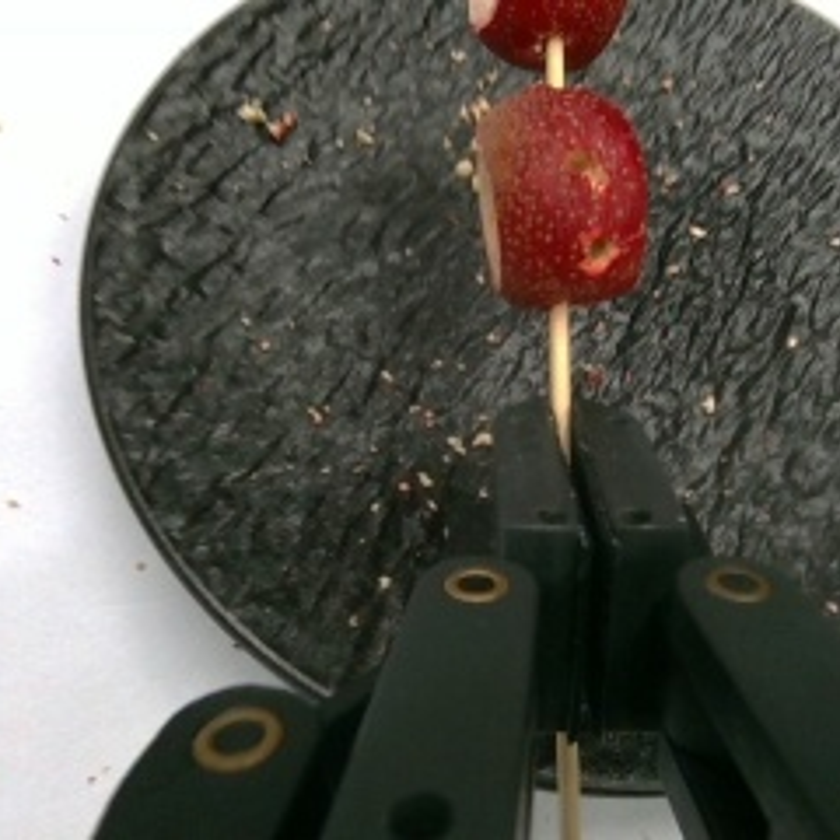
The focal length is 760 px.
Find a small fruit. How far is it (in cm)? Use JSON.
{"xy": [565, 183], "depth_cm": 9.4}
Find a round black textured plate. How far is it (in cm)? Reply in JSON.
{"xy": [827, 358], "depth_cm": 17.5}
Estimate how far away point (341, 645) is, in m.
0.13
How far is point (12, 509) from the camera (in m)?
0.15
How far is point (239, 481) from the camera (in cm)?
13.8
